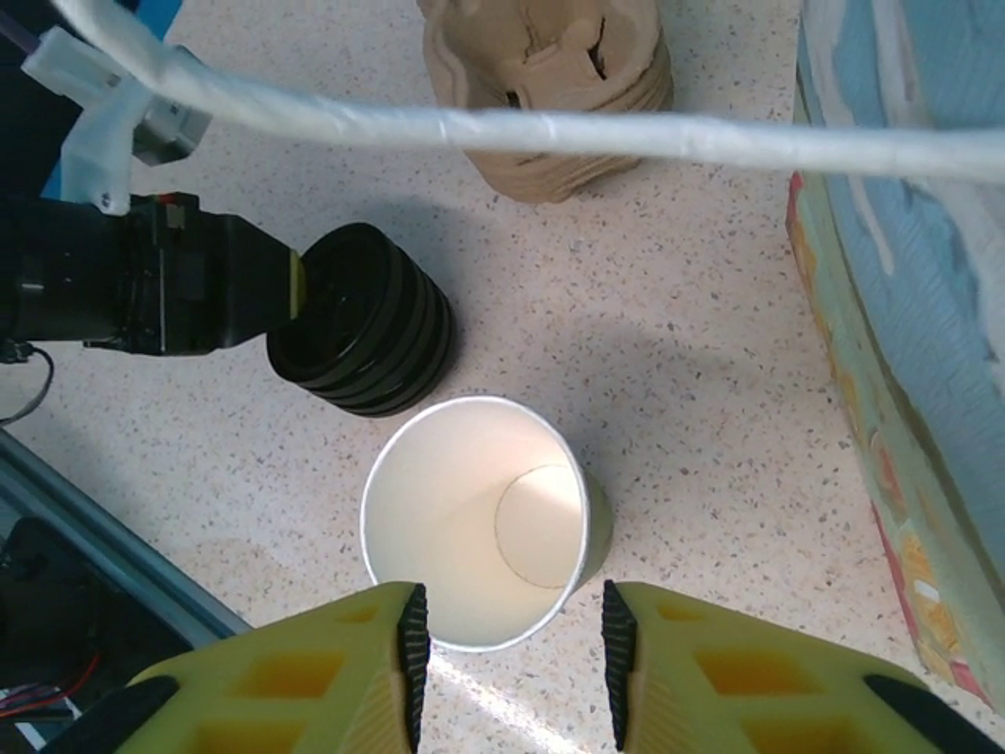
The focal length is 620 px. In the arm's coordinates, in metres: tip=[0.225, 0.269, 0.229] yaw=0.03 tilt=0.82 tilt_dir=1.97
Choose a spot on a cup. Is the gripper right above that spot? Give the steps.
Cup: pixel (479, 523)
Going straight down, the gripper lands at: (677, 580)
Error right in the picture ≈ -0.093 m
Error up in the picture ≈ 0.028 m
Picture right, in the arm's axes = (cos(yaw), sin(yaw)) = (cos(0.03), sin(0.03)) = (1.000, 0.030)
Picture up, in the arm's axes = (-sin(yaw), cos(yaw)) = (-0.030, 1.000)
Move = error right × picture right + error up × picture up = -0.093 × (1.000, 0.030) + 0.028 × (-0.030, 1.000) = (-0.094, 0.025) m
New position = tip + move = (0.225, 0.269) + (-0.094, 0.025) = (0.131, 0.294) m
Length of the move = √((-0.094)² + 0.025²) = 0.097 m
Lined up (within 0.02 m)? 0.097 ≥ 0.02, so no
